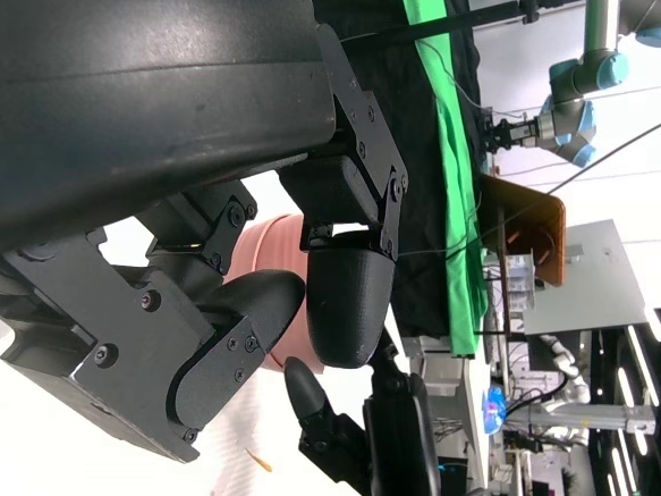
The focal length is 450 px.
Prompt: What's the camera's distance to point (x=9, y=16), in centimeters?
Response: approx. 5.2 centimeters

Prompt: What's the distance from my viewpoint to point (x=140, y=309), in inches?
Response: approx. 3.4 inches

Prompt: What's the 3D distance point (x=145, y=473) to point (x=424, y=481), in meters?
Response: approx. 0.159 meters

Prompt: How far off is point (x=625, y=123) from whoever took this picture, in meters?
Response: approx. 1.913 meters

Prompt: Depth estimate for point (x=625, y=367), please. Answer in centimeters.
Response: approx. 415.5 centimeters

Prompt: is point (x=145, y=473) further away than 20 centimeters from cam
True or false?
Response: true

